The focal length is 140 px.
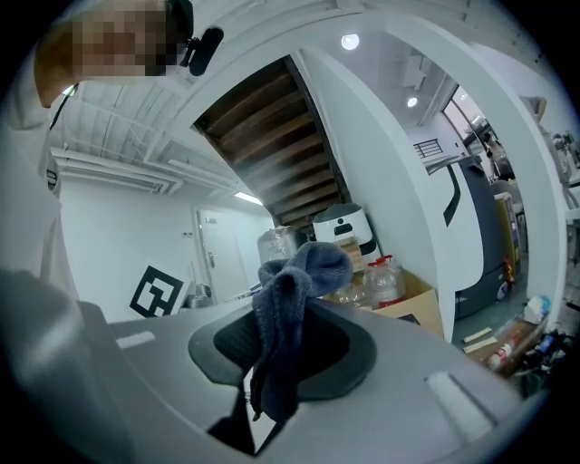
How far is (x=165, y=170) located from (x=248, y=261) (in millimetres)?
2570

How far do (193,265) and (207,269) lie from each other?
0.282 metres

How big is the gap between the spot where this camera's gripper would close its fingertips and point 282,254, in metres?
1.396

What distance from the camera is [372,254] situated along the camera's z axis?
1054mm

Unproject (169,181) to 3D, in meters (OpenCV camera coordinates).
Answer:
(-1.853, -0.718, 1.683)

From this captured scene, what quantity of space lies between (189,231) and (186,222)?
0.178 metres

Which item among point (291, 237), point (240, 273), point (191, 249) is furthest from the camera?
point (240, 273)

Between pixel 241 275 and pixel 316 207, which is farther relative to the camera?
pixel 241 275

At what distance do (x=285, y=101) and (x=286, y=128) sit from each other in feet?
0.976

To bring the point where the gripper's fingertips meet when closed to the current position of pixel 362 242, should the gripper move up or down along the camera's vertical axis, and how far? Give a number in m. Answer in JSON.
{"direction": "down", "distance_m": 0.075}

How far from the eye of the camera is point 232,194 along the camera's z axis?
288.6cm

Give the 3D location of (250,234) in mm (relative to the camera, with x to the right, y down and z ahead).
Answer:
(-1022, 185, 3700)

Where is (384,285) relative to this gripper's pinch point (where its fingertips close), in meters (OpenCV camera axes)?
(0.615, 0.313, 0.606)

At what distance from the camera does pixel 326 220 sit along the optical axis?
123.0 cm

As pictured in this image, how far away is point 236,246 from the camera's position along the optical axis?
10.067ft

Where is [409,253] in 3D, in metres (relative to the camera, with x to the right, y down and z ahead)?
(0.685, 0.145, 0.614)

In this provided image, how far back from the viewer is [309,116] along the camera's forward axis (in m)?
1.286

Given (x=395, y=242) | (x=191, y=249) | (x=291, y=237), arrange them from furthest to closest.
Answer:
(x=191, y=249) > (x=291, y=237) > (x=395, y=242)

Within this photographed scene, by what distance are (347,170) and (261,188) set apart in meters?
1.255

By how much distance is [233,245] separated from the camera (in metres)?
3.006

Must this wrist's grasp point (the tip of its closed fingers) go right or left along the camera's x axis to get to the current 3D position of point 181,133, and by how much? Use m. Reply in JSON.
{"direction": "left", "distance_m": 1.197}

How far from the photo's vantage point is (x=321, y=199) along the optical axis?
7.508ft

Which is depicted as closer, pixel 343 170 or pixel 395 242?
pixel 395 242

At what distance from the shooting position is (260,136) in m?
1.507

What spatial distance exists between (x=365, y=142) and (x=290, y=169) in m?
1.244

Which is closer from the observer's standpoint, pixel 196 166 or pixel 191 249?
pixel 196 166

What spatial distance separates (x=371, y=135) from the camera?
60.9cm
